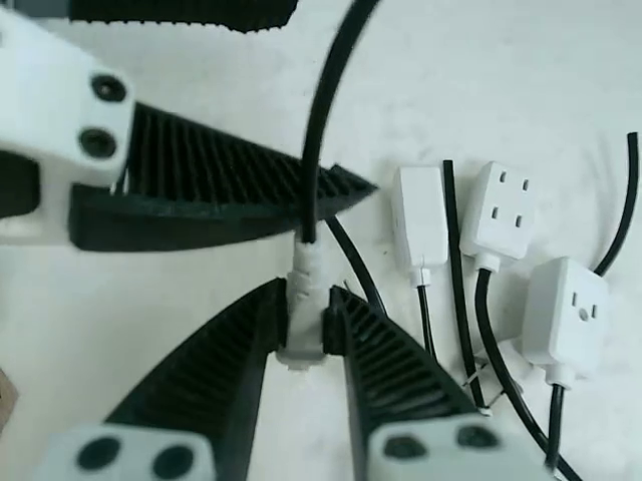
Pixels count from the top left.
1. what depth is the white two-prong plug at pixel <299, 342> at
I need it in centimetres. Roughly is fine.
13 centimeters
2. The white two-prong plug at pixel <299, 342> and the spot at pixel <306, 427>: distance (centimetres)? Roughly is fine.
9 centimeters
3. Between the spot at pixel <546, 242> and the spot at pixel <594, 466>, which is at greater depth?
The spot at pixel <546, 242>
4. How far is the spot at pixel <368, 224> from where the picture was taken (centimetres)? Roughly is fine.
25 centimeters
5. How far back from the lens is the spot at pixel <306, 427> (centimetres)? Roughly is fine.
20 centimeters
